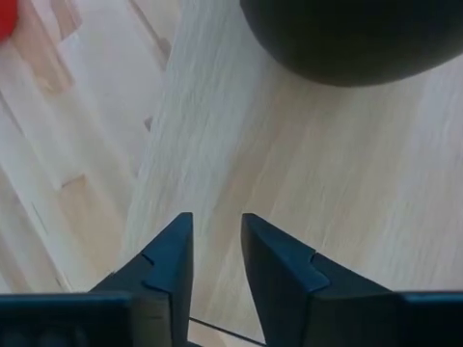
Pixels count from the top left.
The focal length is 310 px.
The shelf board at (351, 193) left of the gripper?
No
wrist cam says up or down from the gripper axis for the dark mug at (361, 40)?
Needs to go up.
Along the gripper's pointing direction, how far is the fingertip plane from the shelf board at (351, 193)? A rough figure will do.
2 inches.
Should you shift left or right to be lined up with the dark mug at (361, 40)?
Right for the dark mug at (361, 40).
